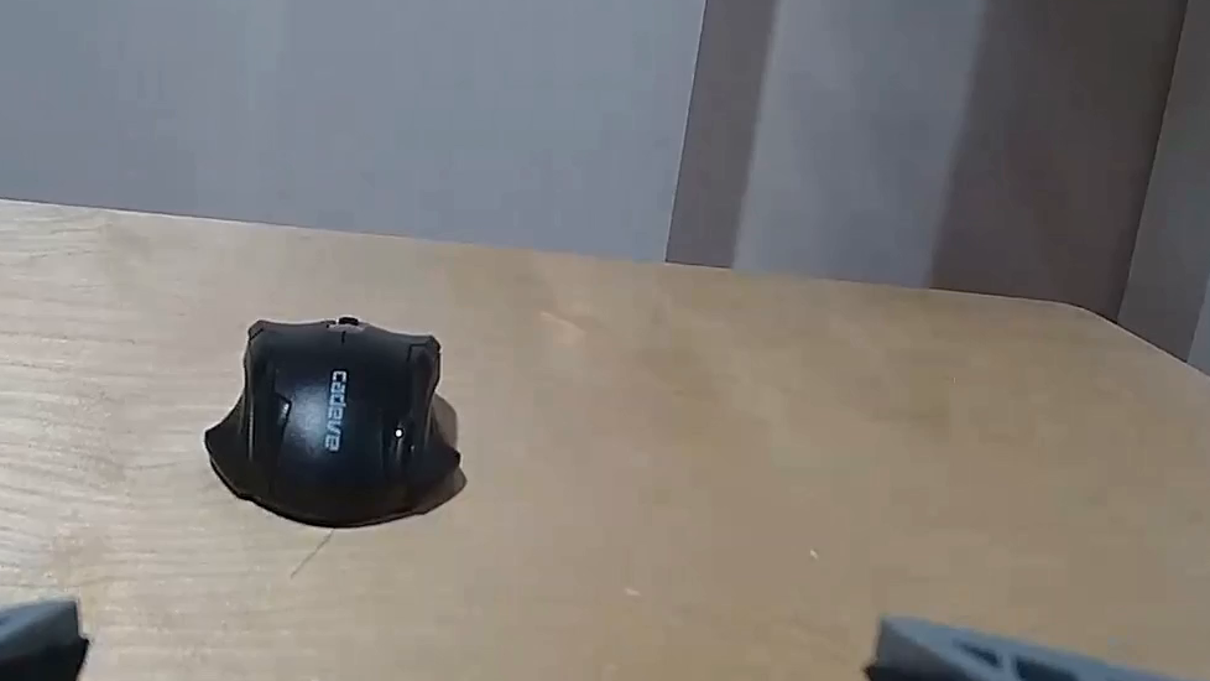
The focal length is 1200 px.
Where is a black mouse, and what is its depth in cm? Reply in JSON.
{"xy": [334, 437], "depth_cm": 33.1}
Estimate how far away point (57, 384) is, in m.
0.395
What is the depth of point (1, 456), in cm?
33.7
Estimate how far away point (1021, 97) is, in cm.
174.3
